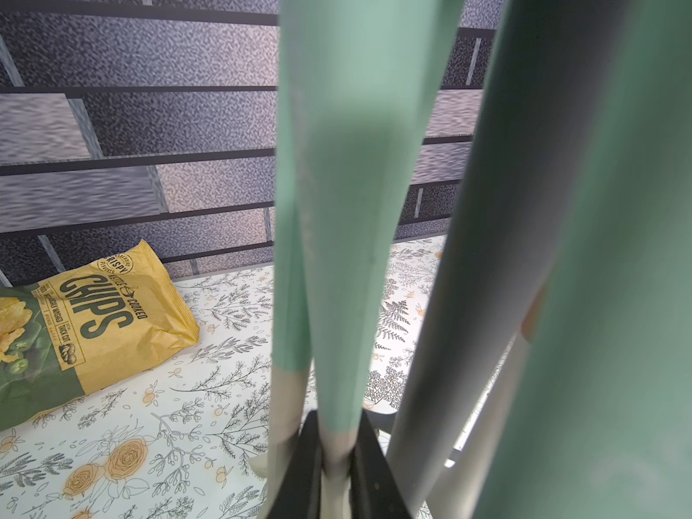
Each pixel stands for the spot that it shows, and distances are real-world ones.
- d(the spot at column 154, row 352, the spot at column 8, row 316): 6.0 inches
- depth reading for the spot at column 400, row 293: 21.3 inches
- more distant of the spot at column 8, row 316 / the spot at column 58, row 225: the spot at column 58, row 225
- depth excess of the spot at column 154, row 352 over the spot at column 140, row 476: 3.5 inches
- depth to the spot at column 107, row 273: 16.4 inches
- the spot at column 144, row 93 distance from lens: 15.7 inches
